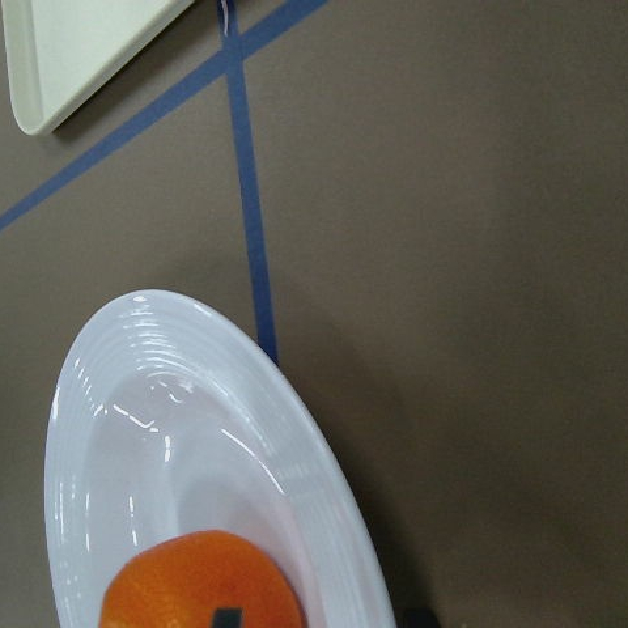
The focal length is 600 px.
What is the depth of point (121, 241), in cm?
30.8
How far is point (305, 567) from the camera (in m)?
0.190
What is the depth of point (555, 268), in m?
0.150
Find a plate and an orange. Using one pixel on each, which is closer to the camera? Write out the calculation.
Plate: pixel (181, 435), depth ≈ 24.4 cm
Orange: pixel (195, 575), depth ≈ 19.1 cm
Compare the depths: 19.1 < 24.4
Answer: orange
